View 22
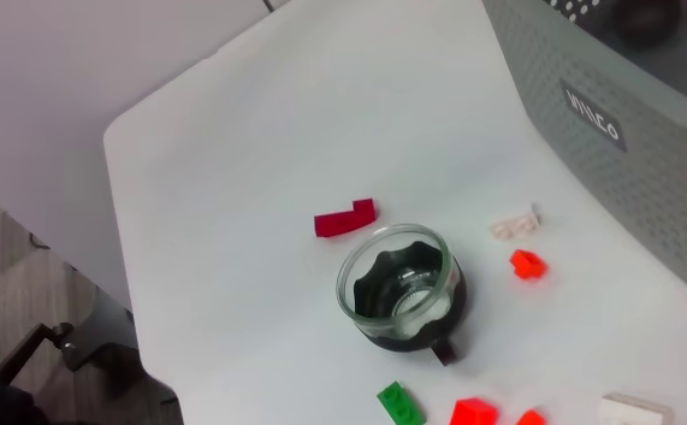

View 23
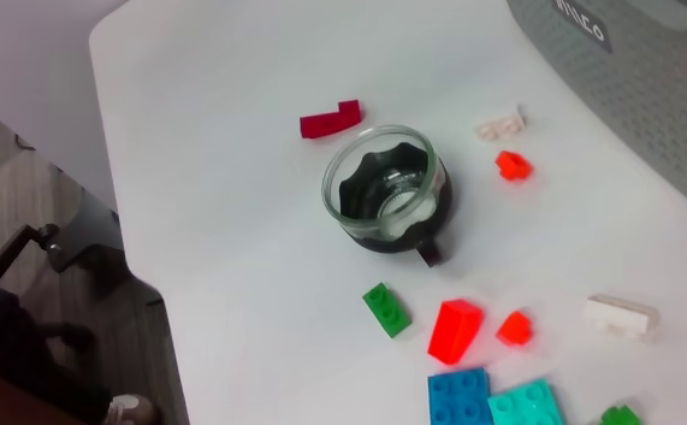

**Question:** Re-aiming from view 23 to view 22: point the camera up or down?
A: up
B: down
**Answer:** A

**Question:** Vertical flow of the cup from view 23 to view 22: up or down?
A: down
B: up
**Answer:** A

